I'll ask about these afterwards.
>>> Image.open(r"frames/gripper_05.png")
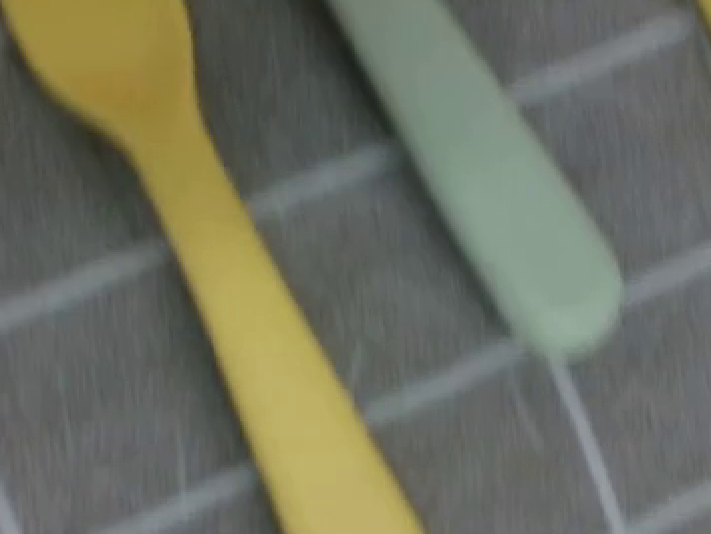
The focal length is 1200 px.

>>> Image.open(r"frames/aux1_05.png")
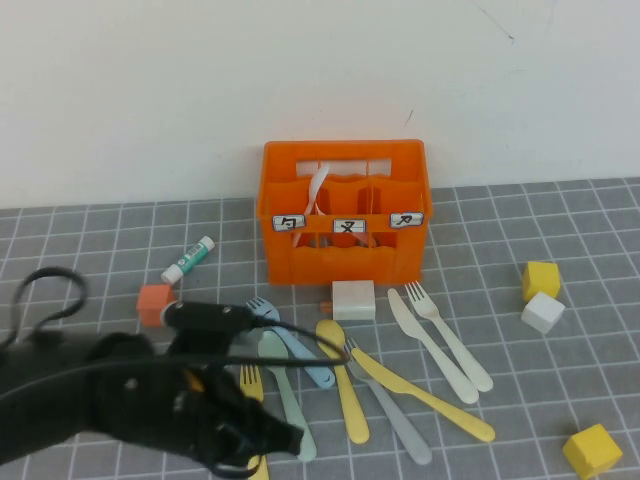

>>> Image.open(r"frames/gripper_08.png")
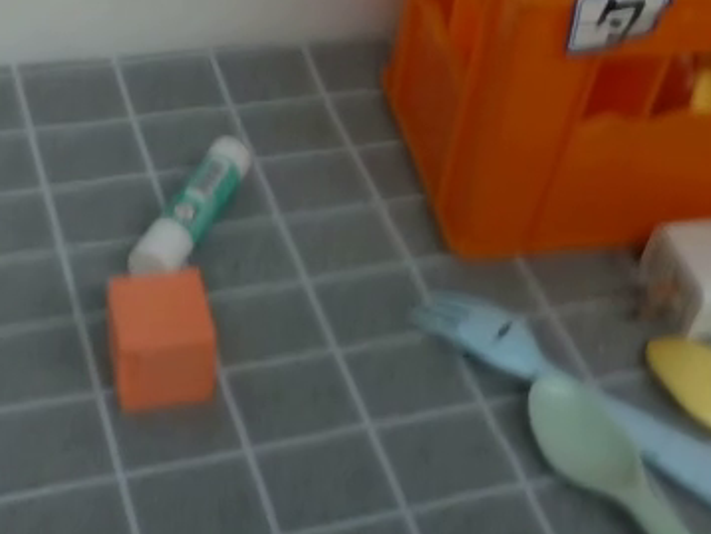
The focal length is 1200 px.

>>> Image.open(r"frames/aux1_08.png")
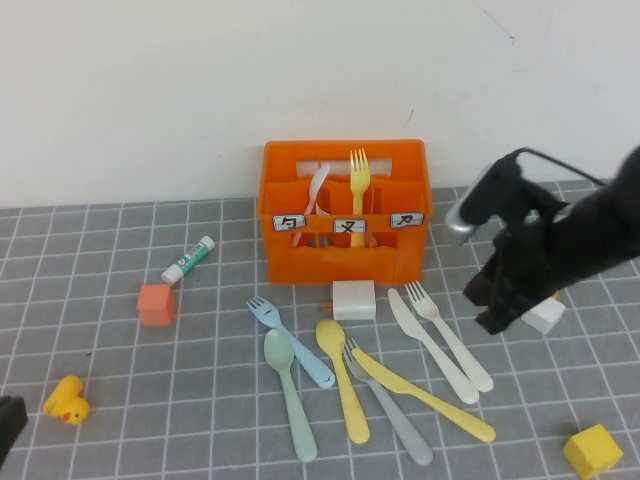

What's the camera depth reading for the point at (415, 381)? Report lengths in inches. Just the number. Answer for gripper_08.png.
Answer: 19.4
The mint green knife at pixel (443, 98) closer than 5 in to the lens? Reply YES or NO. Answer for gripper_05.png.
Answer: NO.
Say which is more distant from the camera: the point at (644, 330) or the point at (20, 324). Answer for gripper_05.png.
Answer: point at (644, 330)
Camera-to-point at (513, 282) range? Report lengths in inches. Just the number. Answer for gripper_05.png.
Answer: 8.4
